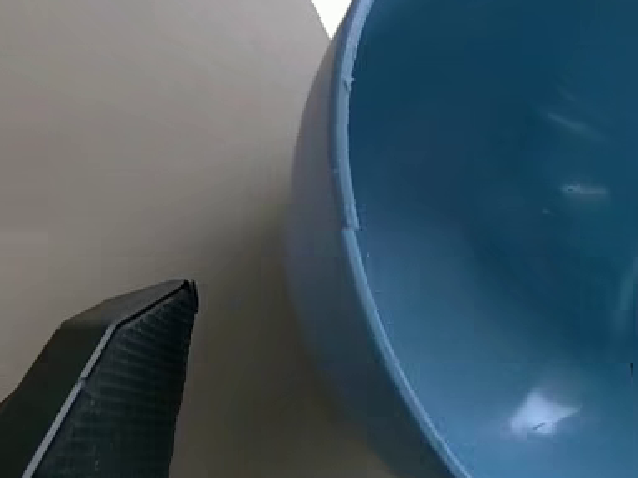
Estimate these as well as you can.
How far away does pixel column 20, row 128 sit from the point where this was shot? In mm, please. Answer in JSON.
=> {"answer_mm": 127}
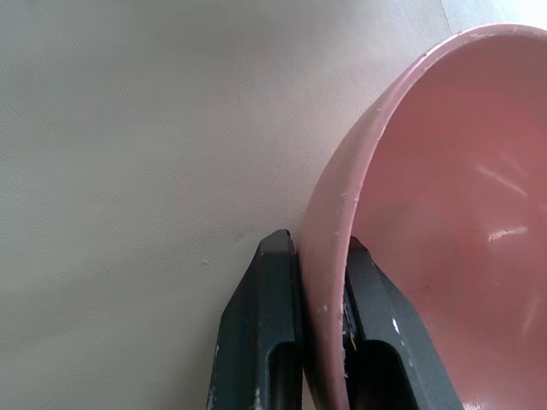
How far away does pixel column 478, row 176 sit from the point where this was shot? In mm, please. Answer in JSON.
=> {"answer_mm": 123}
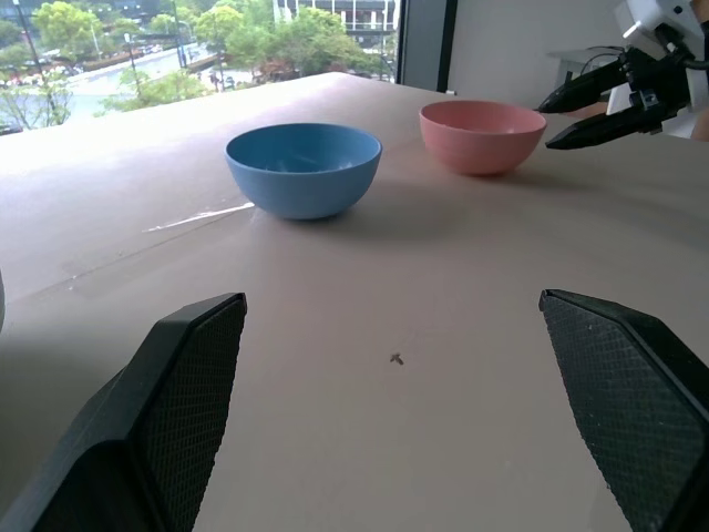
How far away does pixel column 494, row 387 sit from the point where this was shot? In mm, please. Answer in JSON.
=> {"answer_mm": 223}
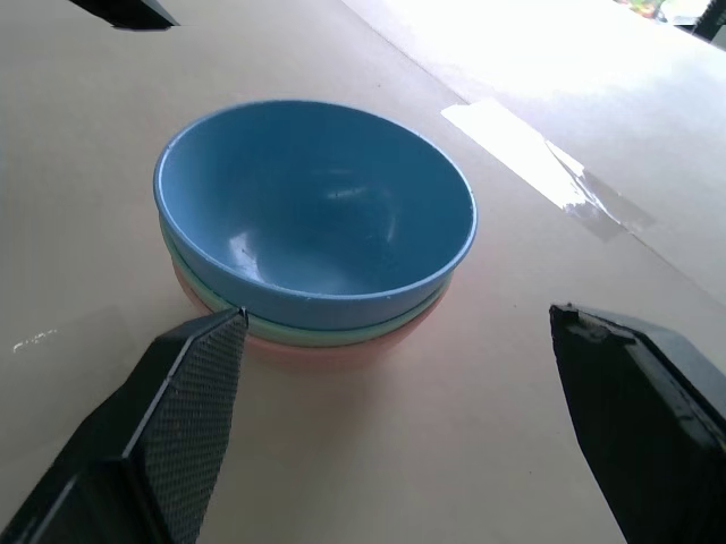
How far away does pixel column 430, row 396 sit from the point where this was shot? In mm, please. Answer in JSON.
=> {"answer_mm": 220}
